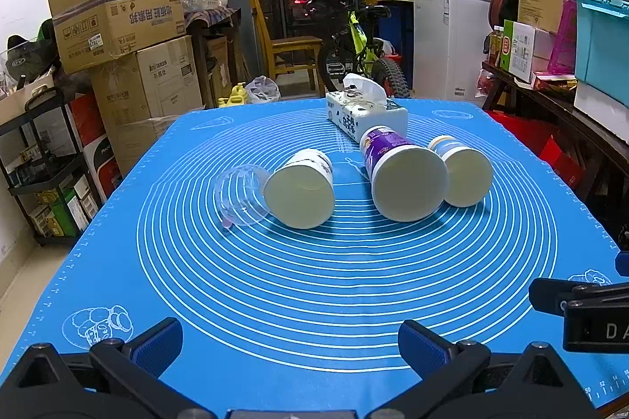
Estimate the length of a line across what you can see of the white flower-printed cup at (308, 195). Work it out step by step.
Actual size ≈ 6.7 cm
Endpoints: (282, 166), (328, 218)
Apparent size = √((328 − 282)² + (218 − 166)²) = 69 px
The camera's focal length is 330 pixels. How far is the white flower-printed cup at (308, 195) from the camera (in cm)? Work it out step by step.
Depth = focal length × actual size ÷ apparent size = 330 × 6.7 ÷ 69 = 32.0 cm
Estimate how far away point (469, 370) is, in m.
0.075
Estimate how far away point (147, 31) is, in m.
0.874
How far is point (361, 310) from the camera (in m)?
0.249
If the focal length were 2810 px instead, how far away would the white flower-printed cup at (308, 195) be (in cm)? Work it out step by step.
Depth = focal length × actual size ÷ apparent size = 2810 × 6.7 ÷ 69 = 272.9 cm
